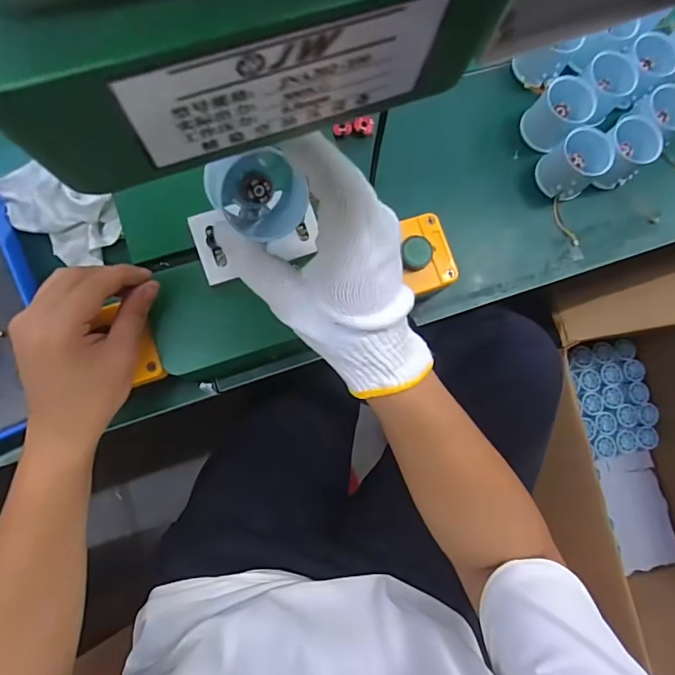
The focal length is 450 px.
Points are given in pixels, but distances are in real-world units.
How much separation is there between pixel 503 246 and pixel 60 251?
436 mm

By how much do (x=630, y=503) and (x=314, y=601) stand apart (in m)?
1.092

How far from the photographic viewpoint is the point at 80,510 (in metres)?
0.350

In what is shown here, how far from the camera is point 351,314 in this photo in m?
0.263

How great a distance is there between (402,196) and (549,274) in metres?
0.174

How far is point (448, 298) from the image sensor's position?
45.7 cm

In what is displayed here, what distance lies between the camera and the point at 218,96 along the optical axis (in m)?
0.105

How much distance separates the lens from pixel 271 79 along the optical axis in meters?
0.106

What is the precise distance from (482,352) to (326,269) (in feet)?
0.861

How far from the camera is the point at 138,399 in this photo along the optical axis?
0.402 meters

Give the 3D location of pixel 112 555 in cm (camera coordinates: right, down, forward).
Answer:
(-41.3, 40.0, 83.2)

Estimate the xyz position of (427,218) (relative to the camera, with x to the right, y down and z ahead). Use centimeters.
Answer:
(8.0, -10.6, 40.2)

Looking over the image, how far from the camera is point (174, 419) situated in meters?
1.163

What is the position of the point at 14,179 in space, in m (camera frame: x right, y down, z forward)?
(-0.307, -0.150, 0.431)

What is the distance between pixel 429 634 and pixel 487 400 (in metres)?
0.215

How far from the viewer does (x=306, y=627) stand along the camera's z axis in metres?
0.384

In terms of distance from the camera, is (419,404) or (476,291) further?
(476,291)

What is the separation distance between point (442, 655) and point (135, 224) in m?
0.413

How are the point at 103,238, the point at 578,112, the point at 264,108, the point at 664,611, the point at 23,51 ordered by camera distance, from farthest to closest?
the point at 664,611 > the point at 578,112 > the point at 103,238 > the point at 264,108 > the point at 23,51

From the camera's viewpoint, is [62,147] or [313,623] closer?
[62,147]

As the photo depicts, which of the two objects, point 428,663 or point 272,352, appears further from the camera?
point 272,352

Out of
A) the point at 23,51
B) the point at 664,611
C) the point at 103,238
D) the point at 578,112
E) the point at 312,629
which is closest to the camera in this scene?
the point at 23,51

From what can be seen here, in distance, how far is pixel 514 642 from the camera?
29.9cm
